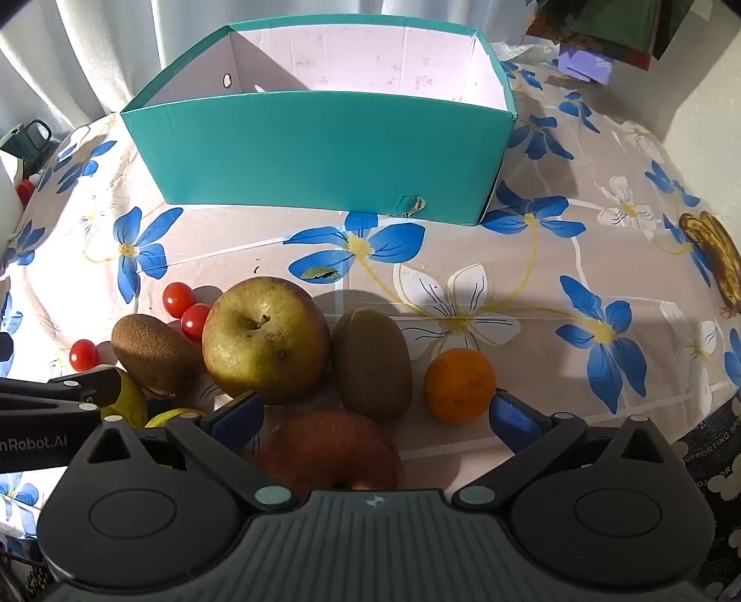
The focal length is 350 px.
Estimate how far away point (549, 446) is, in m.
0.07
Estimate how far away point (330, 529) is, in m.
0.05
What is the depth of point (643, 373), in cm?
21.3
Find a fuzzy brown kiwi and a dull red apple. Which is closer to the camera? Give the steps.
Fuzzy brown kiwi: pixel (373, 363), depth ≈ 18.3 cm
Dull red apple: pixel (330, 448), depth ≈ 14.3 cm
Depths: 14.3 < 18.3
Closer to the camera: dull red apple
